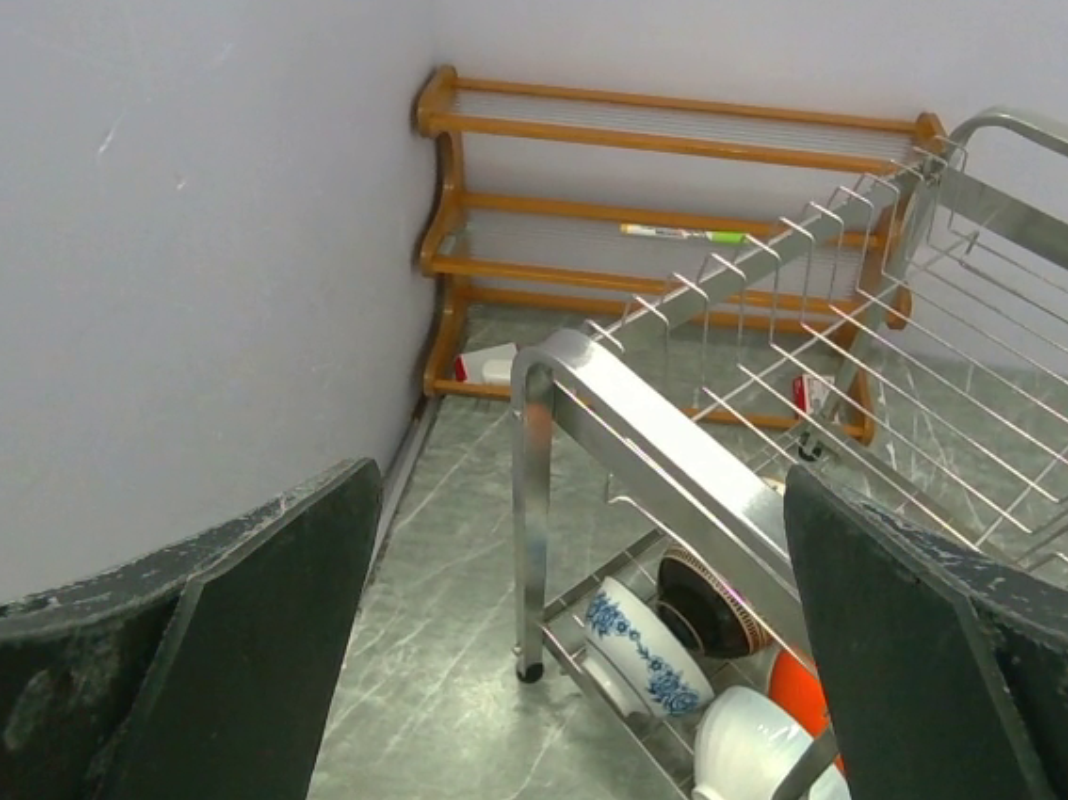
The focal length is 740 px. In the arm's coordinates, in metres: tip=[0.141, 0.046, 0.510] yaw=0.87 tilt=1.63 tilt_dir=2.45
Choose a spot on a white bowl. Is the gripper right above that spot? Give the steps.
White bowl: pixel (756, 757)
Spot straight below the gripper: below the image
Error right in the image: about 0.132 m
Error up in the image: about 0.061 m
Image right, in the arm's axes = (cos(yaw), sin(yaw)) = (cos(0.87), sin(0.87)) = (0.645, 0.764)
Image up, in the arm's axes = (-sin(yaw), cos(yaw)) = (-0.764, 0.645)
Move = error right * image right + error up * image up = 0.132 * (0.645, 0.764) + 0.061 * (-0.764, 0.645) = (0.039, 0.140) m
Goal = tip + move = (0.141, 0.046) + (0.039, 0.140) = (0.180, 0.186) m
Length of the move = sqrt(0.039^2 + 0.140^2) = 0.145 m
Lined up (within 0.02 m)? 0.145 >= 0.02, so no
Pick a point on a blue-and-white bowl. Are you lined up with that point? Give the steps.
Blue-and-white bowl: pixel (641, 650)
Spot straight below the gripper: below the image
Error right in the image: about 0.060 m
Error up in the image: about 0.126 m
Image right, in the arm's axes = (cos(yaw), sin(yaw)) = (cos(0.87), sin(0.87)) = (0.645, 0.764)
Image up, in the arm's axes = (-sin(yaw), cos(yaw)) = (-0.764, 0.645)
Move = error right * image right + error up * image up = 0.060 * (0.645, 0.764) + 0.126 * (-0.764, 0.645) = (-0.058, 0.127) m
Goal = tip + move = (0.141, 0.046) + (-0.058, 0.127) = (0.083, 0.173) m
Length of the move = sqrt((-0.058)^2 + 0.127^2) = 0.140 m
Lined up (within 0.02 m)? 0.140 >= 0.02, so no
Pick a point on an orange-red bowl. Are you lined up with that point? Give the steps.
Orange-red bowl: pixel (799, 691)
Spot straight below the gripper: below the image
Error right in the image: about 0.176 m
Error up in the image: about 0.114 m
Image right, in the arm's axes = (cos(yaw), sin(yaw)) = (cos(0.87), sin(0.87)) = (0.645, 0.764)
Image up, in the arm's axes = (-sin(yaw), cos(yaw)) = (-0.764, 0.645)
Move = error right * image right + error up * image up = 0.176 * (0.645, 0.764) + 0.114 * (-0.764, 0.645) = (0.026, 0.208) m
Goal = tip + move = (0.141, 0.046) + (0.026, 0.208) = (0.167, 0.254) m
Length of the move = sqrt(0.026^2 + 0.208^2) = 0.210 m
Lined up (within 0.02 m)? 0.210 >= 0.02, so no
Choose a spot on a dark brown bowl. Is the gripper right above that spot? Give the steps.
Dark brown bowl: pixel (712, 605)
Spot straight below the gripper: below the image
Error right in the image: about 0.117 m
Error up in the image: about 0.170 m
Image right, in the arm's axes = (cos(yaw), sin(yaw)) = (cos(0.87), sin(0.87)) = (0.645, 0.764)
Image up, in the arm's axes = (-sin(yaw), cos(yaw)) = (-0.764, 0.645)
Move = error right * image right + error up * image up = 0.117 * (0.645, 0.764) + 0.170 * (-0.764, 0.645) = (-0.054, 0.199) m
Goal = tip + move = (0.141, 0.046) + (-0.054, 0.199) = (0.087, 0.245) m
Length of the move = sqrt((-0.054)^2 + 0.199^2) = 0.206 m
Lined up (within 0.02 m)? 0.206 >= 0.02, so no
